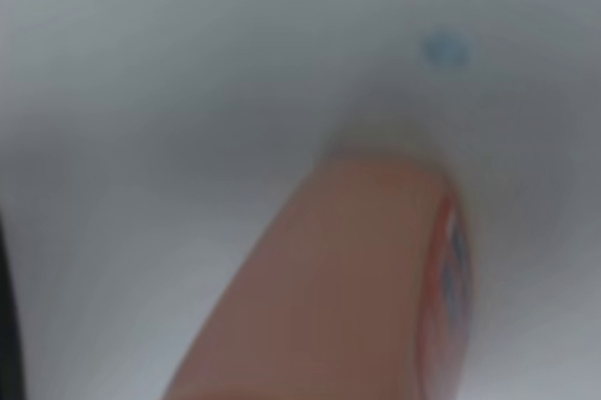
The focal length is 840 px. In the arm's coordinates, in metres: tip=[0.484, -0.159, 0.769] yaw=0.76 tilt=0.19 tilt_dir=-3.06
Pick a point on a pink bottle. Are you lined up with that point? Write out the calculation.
Pink bottle: at (318, 376)
Spot straight below the gripper: (368, 262)
Gap right in the image ≈ 0.000 m
Gap up in the image ≈ 0.016 m (measured parallel to the ground, though from here the point appears below the landing spot)
Image right, in the arm's axes = (cos(yaw), sin(yaw)) = (cos(0.76), sin(0.76)) = (0.725, 0.689)
Image up, in the arm's axes = (-sin(yaw), cos(yaw)) = (-0.689, 0.725)
Move = gap right × image right + gap up × image up = 0.000 × (0.725, 0.689) + 0.016 × (-0.689, 0.725) = (-0.011, 0.012) m
Target = tip + move = (0.484, -0.159) + (-0.011, 0.012) = (0.473, -0.147) m
Length of the move = √((-0.011)² + 0.012²) = 0.016 m
Lined up (within 0.02 m)? 0.016 < 0.02, so yes
